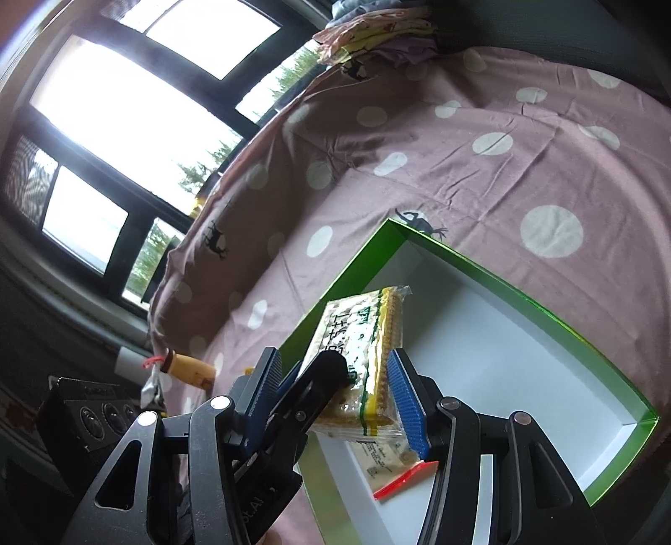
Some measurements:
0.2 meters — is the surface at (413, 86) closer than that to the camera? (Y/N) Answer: N
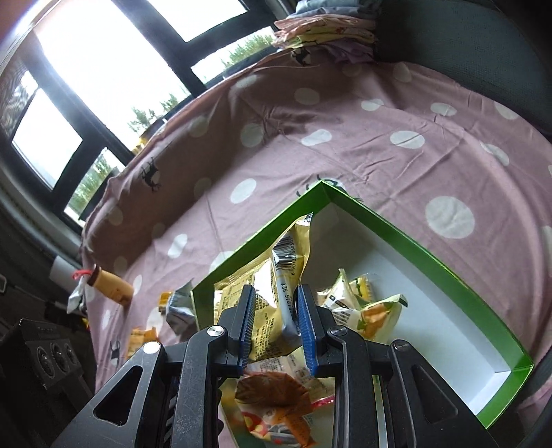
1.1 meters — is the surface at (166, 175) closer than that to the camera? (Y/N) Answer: Y
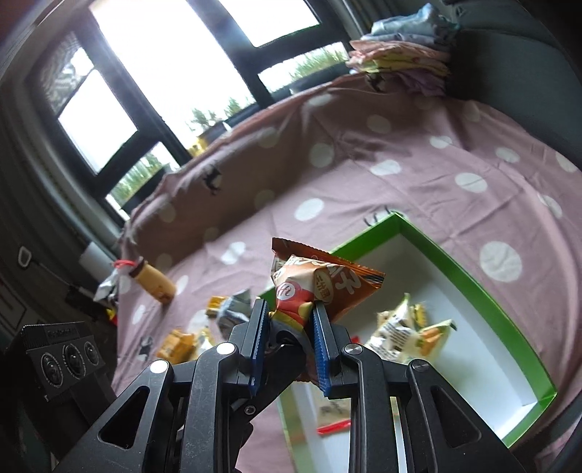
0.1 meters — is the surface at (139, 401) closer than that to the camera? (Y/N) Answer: Y
